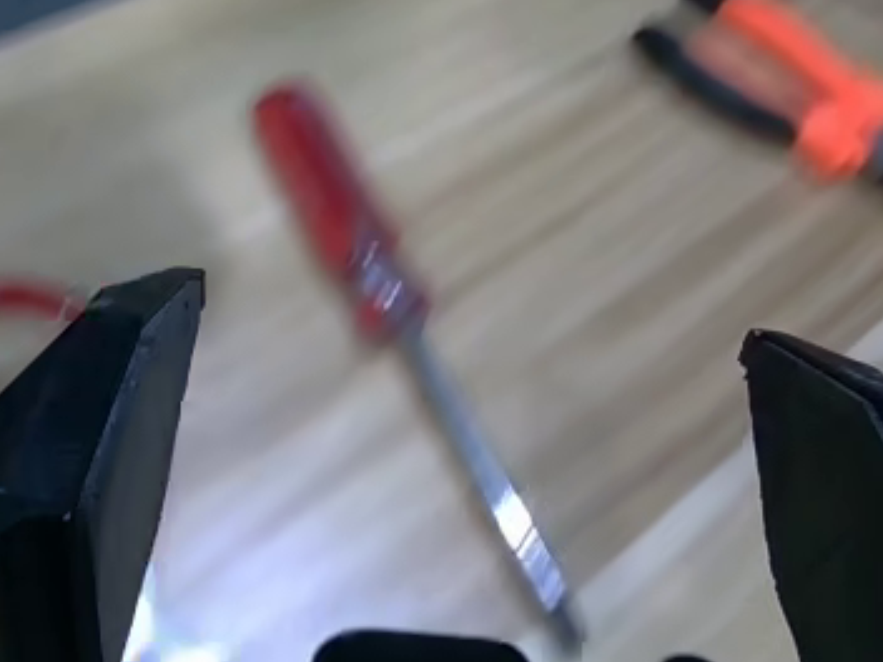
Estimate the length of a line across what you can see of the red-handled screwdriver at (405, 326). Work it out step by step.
Actual size ≈ 18.0 cm
Endpoints: (269, 93), (579, 624)
Size in pixels = √((579 − 269)² + (624 − 93)²) = 615 px
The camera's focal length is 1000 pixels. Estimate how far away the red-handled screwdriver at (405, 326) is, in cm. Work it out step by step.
Distance from the camera = focal length × actual size / size in pixels = 1000 × 18.0 / 615 = 29.3 cm
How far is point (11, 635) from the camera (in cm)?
7.7
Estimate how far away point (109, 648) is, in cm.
8.9
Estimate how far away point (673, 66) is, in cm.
34.3
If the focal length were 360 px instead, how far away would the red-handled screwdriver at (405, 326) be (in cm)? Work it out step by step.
Distance from the camera = focal length × actual size / size in pixels = 360 × 18.0 / 615 = 10.5 cm
